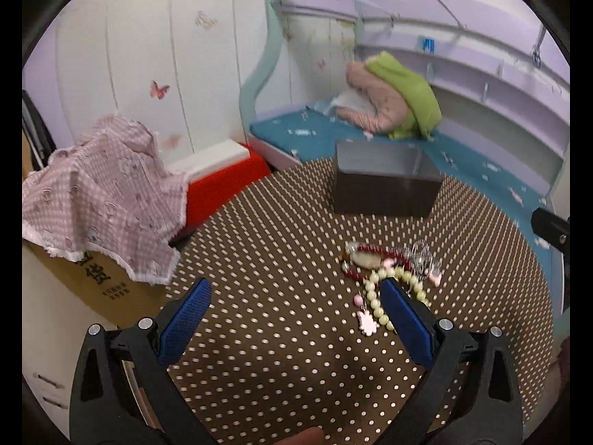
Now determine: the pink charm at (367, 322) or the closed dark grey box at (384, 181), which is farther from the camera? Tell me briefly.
The closed dark grey box.
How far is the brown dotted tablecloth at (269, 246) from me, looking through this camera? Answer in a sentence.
The camera is 24.8 centimetres from the brown dotted tablecloth at (269, 246).
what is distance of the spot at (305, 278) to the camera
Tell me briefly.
Depth: 21.4 centimetres.
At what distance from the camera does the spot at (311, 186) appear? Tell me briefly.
Roughly 33.0 centimetres from the viewpoint.
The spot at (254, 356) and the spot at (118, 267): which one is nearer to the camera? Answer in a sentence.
The spot at (254, 356) sits closer.
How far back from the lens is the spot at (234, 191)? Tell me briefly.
Close to 119.7 centimetres.
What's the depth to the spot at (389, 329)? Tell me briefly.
16.3 centimetres from the camera.
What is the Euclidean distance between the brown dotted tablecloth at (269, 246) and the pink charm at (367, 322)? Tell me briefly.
About 14.0 centimetres apart.
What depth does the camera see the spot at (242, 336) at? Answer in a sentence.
It's roughly 16.9 centimetres from the lens.
